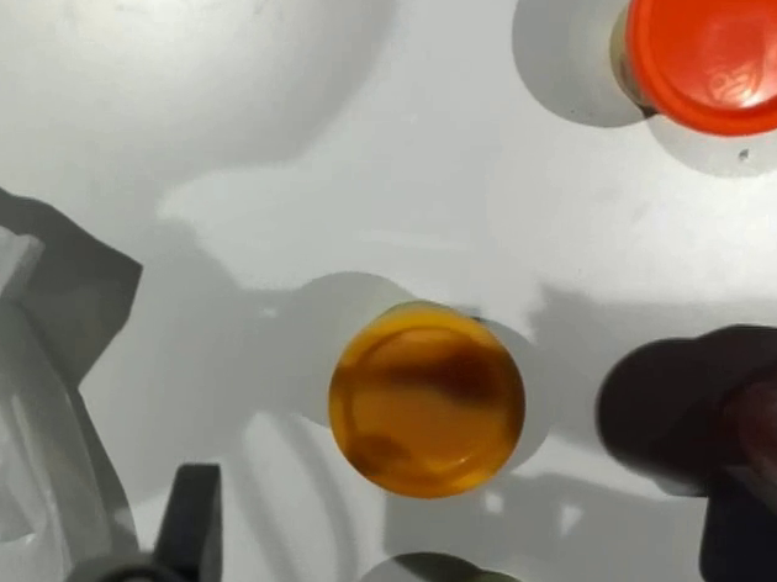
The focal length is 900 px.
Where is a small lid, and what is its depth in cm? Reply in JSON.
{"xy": [426, 381], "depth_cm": 23.7}
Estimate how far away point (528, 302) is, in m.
0.279
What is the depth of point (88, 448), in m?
0.308
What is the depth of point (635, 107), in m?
0.262
